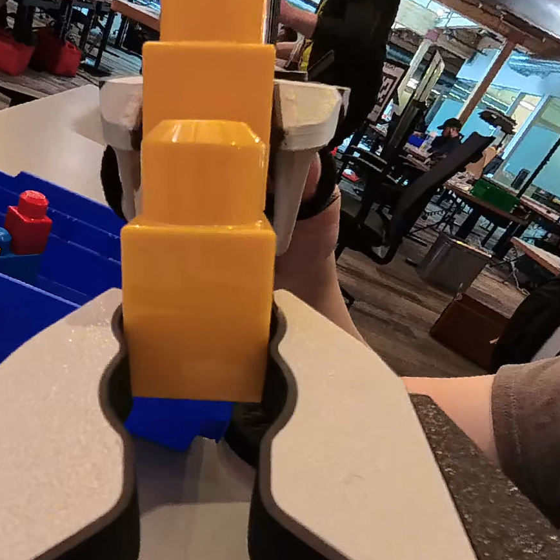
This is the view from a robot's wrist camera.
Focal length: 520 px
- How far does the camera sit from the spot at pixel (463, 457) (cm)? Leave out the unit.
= 8.4
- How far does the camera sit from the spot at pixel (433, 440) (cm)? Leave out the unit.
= 8.7
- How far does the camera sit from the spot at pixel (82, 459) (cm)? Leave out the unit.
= 7.3
